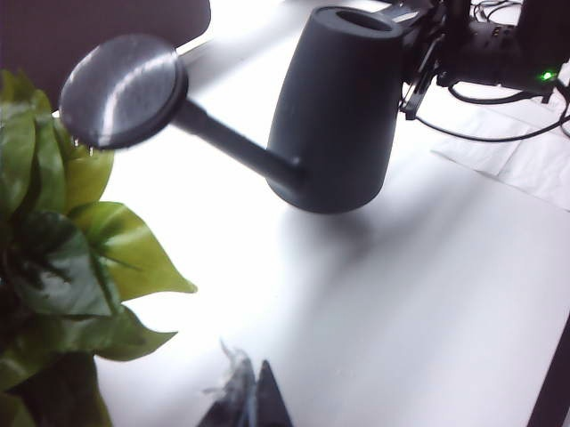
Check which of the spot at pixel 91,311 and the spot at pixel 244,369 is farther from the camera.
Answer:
the spot at pixel 244,369
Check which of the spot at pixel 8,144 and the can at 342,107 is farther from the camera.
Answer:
the can at 342,107
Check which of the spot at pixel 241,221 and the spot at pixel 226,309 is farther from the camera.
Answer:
the spot at pixel 241,221
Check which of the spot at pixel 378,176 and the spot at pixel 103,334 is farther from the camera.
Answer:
the spot at pixel 378,176
